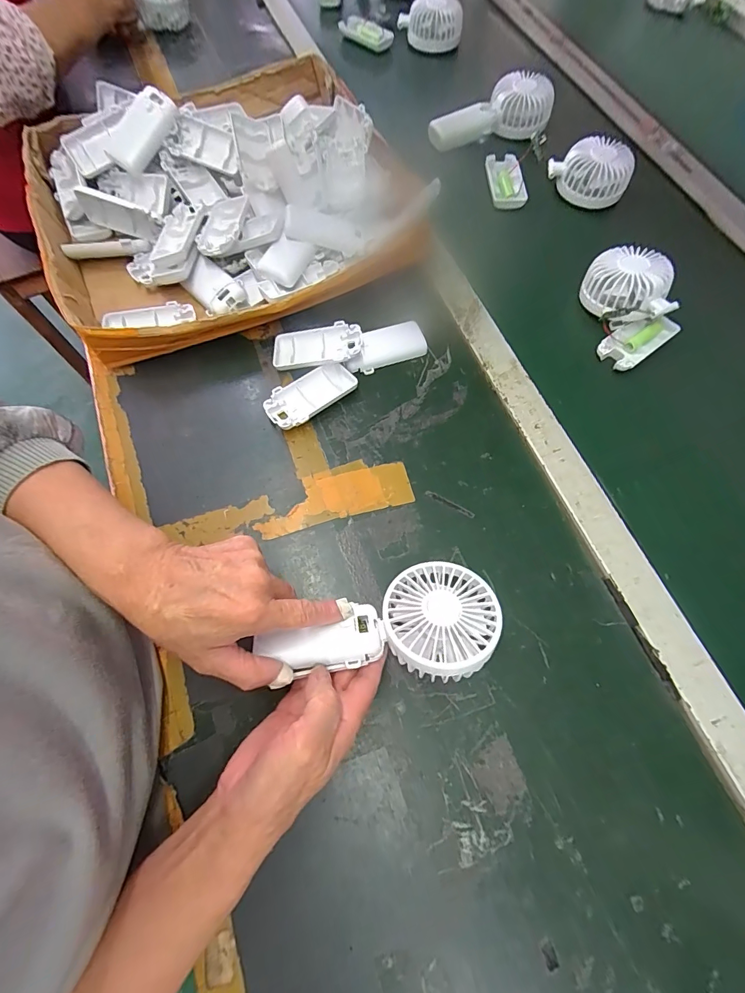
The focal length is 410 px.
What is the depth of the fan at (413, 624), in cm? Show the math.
Edge pixels: (255, 637), (499, 641)
True size ≈ 18.4 cm
Apparent size = √((499 − 255)² + (641 − 637)²) = 244 px
Distance from the camera = focal length × true size / apparent size = 410 × 18.4 / 244 = 30.9 cm
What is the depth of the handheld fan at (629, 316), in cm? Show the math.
Edge pixels: (628, 245), (628, 371)
True size ≈ 14.2 cm
Apparent size = 371 − 245 = 126 px
Distance from the camera = focal length × true size / apparent size = 410 × 14.2 / 126 = 46.2 cm
